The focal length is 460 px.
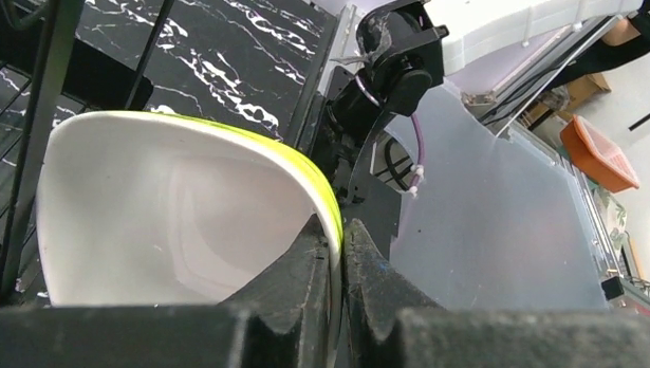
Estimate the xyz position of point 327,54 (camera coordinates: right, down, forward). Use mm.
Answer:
(3, -168, 589)

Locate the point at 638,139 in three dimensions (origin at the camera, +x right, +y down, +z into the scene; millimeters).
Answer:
(1841, -262, 2573)

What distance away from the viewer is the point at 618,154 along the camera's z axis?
208.7 cm

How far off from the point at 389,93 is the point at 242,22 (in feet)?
0.682

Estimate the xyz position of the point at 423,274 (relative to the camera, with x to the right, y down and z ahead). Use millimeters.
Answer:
(97, 88, 446)

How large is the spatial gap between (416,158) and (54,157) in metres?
0.474

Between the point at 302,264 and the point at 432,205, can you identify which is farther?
the point at 432,205

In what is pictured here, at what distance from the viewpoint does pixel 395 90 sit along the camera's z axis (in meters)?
0.419

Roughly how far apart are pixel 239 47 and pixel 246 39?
0.075ft

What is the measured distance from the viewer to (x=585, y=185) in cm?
87.7

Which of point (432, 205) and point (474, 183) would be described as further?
point (474, 183)

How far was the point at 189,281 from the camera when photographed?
154 mm

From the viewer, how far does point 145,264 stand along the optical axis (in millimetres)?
152

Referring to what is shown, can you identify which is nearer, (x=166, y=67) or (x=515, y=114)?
(x=166, y=67)

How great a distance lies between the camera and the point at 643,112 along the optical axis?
2635 millimetres

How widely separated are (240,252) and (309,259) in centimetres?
5.1

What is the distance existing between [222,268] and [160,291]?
22 mm

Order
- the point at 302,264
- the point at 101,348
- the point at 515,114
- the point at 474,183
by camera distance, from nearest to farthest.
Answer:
the point at 101,348
the point at 302,264
the point at 474,183
the point at 515,114

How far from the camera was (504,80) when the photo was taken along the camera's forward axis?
745mm

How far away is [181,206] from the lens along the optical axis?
0.484ft

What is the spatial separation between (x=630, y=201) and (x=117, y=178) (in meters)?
2.877

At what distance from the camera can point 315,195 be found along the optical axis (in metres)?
0.114

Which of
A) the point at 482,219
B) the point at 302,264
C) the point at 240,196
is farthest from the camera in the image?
the point at 482,219
